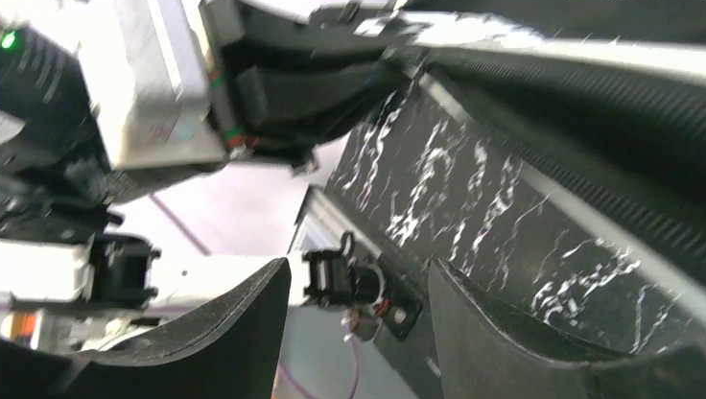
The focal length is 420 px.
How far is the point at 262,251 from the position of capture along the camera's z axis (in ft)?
2.96

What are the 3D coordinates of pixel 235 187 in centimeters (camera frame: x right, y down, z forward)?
(-23.0, -2.3, 82.2)

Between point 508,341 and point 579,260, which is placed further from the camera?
point 579,260

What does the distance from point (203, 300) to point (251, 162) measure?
0.35 metres

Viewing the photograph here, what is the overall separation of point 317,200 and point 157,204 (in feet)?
1.00

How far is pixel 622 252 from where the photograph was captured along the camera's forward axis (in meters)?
0.39

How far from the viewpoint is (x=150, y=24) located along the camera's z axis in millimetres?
125

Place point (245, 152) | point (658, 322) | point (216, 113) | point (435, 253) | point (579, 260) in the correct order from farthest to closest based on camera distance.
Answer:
point (435, 253), point (579, 260), point (658, 322), point (245, 152), point (216, 113)

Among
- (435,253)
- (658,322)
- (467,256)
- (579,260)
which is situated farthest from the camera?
(435,253)

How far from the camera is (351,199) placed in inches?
30.47

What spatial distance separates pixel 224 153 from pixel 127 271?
1.159 ft

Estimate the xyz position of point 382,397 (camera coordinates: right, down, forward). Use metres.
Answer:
(0.044, 0.300, 0.615)

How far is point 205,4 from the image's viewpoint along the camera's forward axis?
0.18m

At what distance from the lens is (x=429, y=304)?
0.57 m

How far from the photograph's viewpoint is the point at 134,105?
0.12m

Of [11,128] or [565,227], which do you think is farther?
[565,227]

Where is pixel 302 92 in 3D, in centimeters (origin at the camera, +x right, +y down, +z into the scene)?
(-2.3, -5.0, 19.6)

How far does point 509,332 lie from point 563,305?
40.1 centimetres

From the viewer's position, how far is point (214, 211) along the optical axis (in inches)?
32.16

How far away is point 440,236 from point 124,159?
48.6cm

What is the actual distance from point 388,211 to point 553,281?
0.981ft

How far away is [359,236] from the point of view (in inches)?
28.95

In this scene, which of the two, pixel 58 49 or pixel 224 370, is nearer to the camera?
pixel 224 370
